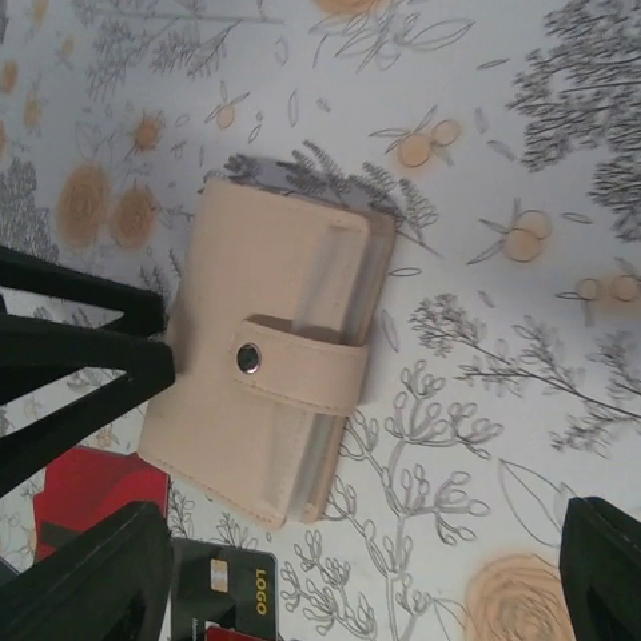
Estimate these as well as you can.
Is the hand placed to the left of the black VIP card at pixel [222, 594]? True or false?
False.
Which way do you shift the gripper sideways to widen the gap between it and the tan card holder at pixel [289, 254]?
Right.
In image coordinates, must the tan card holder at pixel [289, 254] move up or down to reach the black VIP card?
Down.
